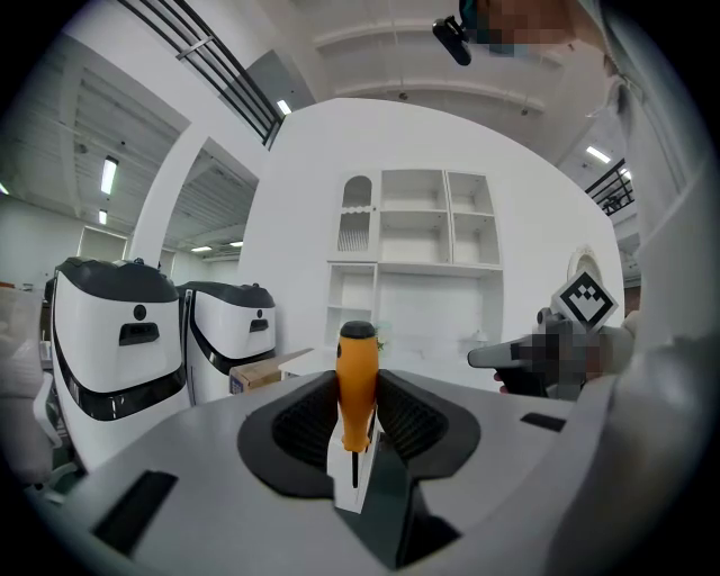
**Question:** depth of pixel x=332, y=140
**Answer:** approx. 4.6 ft

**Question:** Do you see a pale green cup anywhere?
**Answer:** no

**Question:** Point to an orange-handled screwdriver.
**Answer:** x=357, y=377

